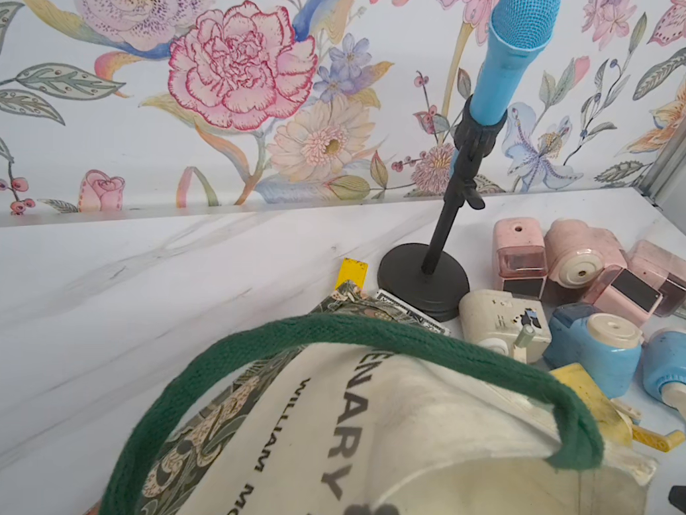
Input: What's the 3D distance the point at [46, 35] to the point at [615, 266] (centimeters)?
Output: 61.2 centimeters
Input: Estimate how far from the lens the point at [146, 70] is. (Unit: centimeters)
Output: 47.5 centimeters
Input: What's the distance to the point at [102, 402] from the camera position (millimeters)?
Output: 378 millimeters
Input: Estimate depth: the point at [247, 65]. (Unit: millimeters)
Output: 497 millimeters
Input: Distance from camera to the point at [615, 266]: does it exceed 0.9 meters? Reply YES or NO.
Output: NO
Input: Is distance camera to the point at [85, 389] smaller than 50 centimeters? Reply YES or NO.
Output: YES
